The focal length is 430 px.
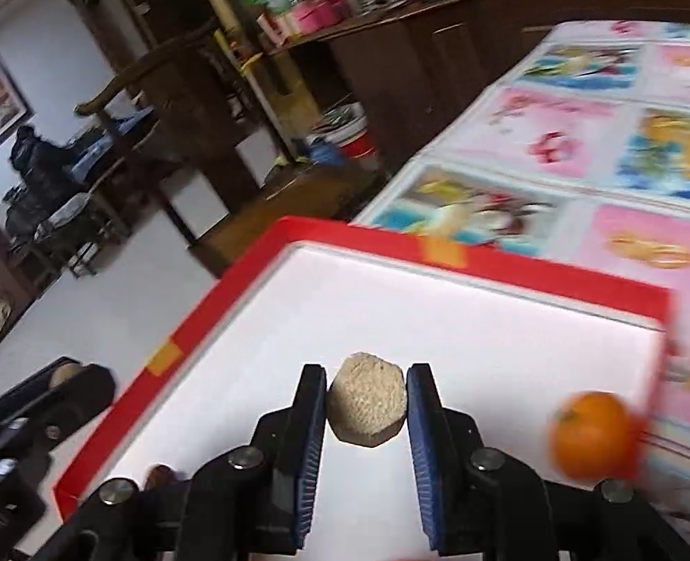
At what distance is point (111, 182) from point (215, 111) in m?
2.85

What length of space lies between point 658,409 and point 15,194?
12.831 feet

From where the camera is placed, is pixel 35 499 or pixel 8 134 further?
pixel 8 134

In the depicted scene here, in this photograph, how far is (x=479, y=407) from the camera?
179 mm

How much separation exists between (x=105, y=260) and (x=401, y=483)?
3521 millimetres

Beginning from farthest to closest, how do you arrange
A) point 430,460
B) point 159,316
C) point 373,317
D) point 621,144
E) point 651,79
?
point 159,316 → point 651,79 → point 621,144 → point 373,317 → point 430,460

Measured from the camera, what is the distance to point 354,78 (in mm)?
1558

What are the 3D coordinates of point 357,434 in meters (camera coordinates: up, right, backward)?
(-0.042, 0.003, -0.111)

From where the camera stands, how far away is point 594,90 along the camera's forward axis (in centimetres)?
33.3

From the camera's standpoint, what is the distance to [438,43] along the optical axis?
49.26 inches

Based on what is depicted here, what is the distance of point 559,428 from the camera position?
133mm

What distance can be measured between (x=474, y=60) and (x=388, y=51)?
299mm

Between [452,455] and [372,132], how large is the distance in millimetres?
1799

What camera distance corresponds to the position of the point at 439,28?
121.6 centimetres

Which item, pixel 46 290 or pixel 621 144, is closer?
pixel 621 144

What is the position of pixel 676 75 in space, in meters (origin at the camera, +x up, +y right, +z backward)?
(0.202, 0.326, -0.294)

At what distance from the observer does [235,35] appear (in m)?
1.95

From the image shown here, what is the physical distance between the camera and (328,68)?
1954 millimetres

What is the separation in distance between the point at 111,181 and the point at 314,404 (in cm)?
388.1

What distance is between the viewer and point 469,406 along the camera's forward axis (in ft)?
0.60

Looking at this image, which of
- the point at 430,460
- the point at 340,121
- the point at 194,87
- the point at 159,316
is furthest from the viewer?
the point at 159,316

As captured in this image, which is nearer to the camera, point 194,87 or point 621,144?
point 621,144

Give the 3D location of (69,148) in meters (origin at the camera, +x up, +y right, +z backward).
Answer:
(1.095, -2.356, -2.987)
